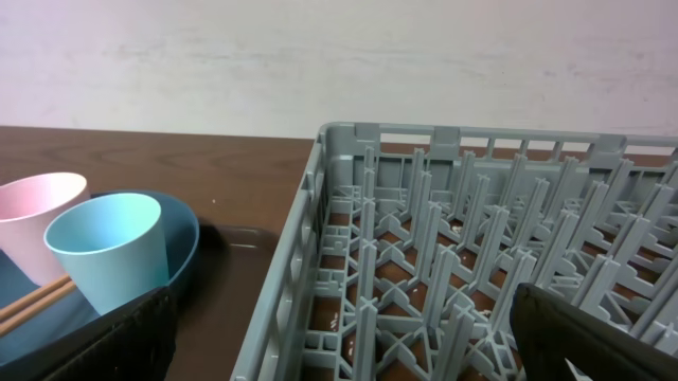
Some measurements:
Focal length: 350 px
the light blue cup depth along approach from the fingertips - 0.17 m.
fingertip-to-light blue cup lateral offset - 0.19 m to the left.
forward distance from fingertips along the tool axis to the blue plate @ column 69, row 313 - 0.14 m.
